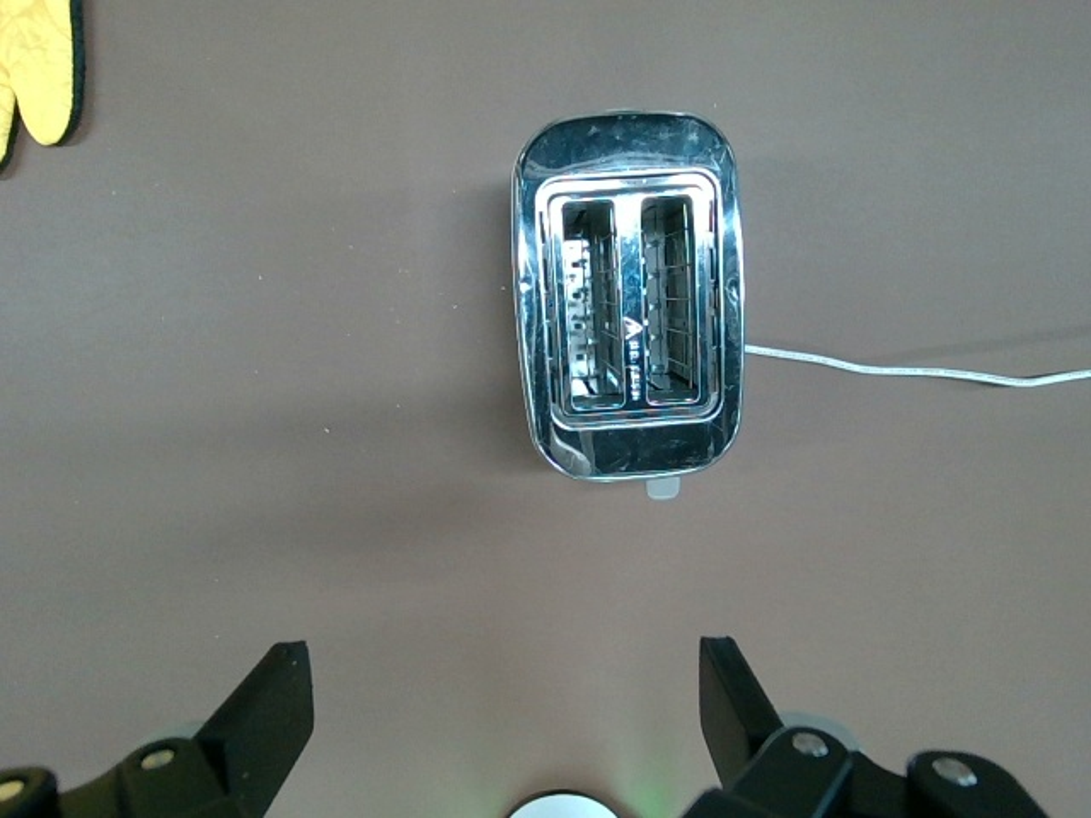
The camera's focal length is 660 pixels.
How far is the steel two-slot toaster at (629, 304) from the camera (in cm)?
44.3
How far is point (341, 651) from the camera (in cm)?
68.1
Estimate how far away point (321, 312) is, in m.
0.62
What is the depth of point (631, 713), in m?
0.70
